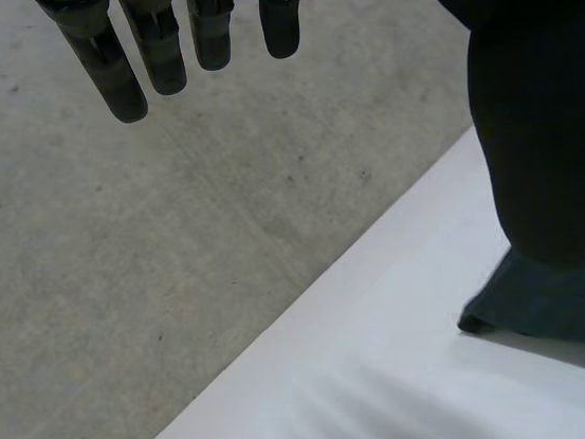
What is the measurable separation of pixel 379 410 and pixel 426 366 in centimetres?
4.8

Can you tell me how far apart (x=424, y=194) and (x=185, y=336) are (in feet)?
1.405

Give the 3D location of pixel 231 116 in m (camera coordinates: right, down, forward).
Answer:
(-0.097, -0.163, 0.656)

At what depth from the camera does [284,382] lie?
0.447 meters

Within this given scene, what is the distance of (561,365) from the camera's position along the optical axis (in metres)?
0.234

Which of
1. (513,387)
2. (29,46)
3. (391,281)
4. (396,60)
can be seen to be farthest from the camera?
(396,60)

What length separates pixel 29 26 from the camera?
0.570 meters

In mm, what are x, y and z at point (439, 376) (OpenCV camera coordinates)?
(104, 110, 292)

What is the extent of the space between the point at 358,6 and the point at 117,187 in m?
0.528

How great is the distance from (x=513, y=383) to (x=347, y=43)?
641mm

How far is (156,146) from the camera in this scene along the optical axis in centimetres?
61.4

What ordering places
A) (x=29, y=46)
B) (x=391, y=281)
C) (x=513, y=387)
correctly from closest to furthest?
(x=513, y=387)
(x=391, y=281)
(x=29, y=46)

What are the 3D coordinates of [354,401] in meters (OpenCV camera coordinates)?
(0.050, 0.146, 0.334)

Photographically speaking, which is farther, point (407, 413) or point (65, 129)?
point (65, 129)

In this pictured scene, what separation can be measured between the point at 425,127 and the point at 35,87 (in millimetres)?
640

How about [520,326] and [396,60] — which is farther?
[396,60]

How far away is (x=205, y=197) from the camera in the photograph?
2.076 feet

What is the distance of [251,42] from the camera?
676 millimetres

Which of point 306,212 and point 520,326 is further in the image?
point 306,212

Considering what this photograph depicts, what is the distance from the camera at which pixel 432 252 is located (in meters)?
0.463

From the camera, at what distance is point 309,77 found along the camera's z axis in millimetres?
706

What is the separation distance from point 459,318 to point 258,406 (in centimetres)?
23.7

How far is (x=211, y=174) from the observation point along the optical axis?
638 mm
